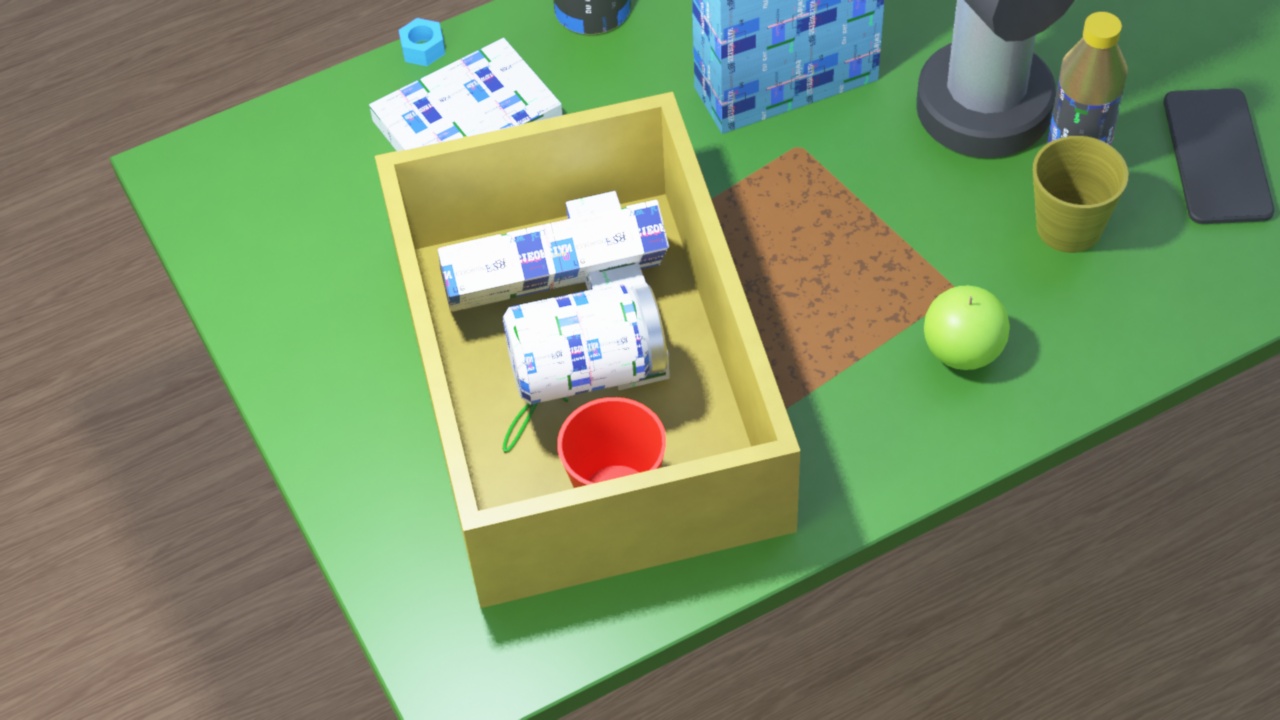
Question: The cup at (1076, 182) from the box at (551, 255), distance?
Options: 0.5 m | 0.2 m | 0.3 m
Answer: 0.5 m

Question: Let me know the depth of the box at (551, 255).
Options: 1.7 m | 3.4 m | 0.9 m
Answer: 1.7 m

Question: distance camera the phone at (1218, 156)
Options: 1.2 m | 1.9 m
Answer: 1.9 m

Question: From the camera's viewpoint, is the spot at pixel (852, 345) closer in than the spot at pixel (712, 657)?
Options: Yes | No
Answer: Yes

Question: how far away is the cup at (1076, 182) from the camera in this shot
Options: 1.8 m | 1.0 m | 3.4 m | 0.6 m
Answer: 1.8 m

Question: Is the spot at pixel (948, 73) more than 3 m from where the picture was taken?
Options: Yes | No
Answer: No

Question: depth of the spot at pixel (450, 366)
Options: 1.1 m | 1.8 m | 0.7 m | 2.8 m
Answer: 1.8 m

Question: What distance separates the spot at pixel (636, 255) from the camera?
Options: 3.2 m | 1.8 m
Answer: 1.8 m

